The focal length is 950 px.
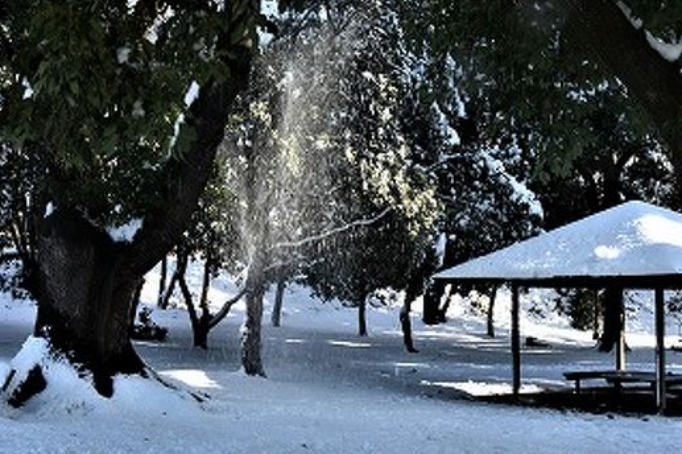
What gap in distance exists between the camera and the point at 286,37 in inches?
770

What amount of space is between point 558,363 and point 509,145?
7.28 metres

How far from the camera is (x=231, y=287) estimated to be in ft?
188

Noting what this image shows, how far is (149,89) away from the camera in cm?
707

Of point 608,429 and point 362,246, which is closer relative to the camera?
point 608,429

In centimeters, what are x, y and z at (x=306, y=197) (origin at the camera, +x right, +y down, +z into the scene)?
(-76, -66, 2104)

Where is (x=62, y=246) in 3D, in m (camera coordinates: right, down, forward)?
(-4.01, 0.28, 13.56)

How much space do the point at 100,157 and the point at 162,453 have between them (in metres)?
5.14

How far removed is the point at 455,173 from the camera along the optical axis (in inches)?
1190

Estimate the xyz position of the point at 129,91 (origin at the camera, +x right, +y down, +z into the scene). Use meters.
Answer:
(-1.55, -0.99, 6.89)

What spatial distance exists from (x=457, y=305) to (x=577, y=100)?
48577 mm

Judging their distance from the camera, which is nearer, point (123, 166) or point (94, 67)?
point (94, 67)

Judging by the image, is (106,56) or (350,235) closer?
(106,56)

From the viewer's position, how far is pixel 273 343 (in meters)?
34.1

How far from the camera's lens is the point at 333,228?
2216cm

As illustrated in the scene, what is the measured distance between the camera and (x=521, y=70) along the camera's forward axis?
9.65m

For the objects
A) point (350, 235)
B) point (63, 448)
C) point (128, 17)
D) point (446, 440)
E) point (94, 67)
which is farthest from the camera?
point (350, 235)

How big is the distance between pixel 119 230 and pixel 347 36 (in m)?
8.73

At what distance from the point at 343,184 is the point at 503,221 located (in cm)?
1001

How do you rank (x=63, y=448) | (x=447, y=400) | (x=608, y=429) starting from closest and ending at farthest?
(x=63, y=448)
(x=608, y=429)
(x=447, y=400)

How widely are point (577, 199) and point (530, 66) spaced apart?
2624 centimetres

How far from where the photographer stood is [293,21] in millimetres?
19477

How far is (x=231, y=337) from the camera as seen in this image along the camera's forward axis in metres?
36.3
